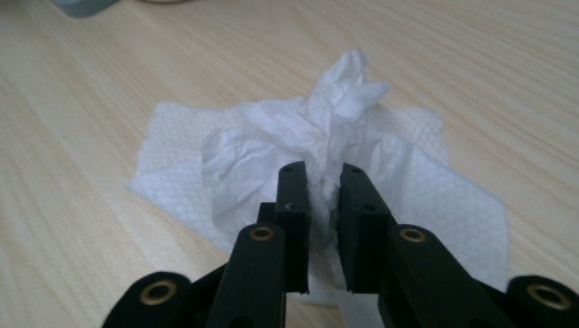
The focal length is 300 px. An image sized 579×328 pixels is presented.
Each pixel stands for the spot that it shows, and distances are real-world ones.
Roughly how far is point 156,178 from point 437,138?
5.24 inches

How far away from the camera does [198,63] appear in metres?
0.167

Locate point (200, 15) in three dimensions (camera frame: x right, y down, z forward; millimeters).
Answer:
(-56, -93, 185)

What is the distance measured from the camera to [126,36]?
178 mm

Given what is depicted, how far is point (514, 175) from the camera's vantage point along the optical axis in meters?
0.133

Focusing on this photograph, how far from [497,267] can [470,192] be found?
0.031 meters

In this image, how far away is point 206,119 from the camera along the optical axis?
14.8 centimetres

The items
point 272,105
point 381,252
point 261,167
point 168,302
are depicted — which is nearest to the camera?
point 168,302

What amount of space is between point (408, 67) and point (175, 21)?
0.468ft

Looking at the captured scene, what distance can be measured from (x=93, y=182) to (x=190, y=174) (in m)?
0.050

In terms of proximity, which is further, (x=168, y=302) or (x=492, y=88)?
(x=492, y=88)

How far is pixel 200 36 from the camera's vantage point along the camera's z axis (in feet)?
0.580

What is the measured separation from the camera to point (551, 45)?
16.8cm

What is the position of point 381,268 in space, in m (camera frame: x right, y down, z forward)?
(0.023, 0.026, 0.073)

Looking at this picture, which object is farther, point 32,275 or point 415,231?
point 32,275

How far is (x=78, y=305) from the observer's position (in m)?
0.112

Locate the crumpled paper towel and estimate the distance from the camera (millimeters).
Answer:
(320, 156), 111 millimeters

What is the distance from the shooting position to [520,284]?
55mm
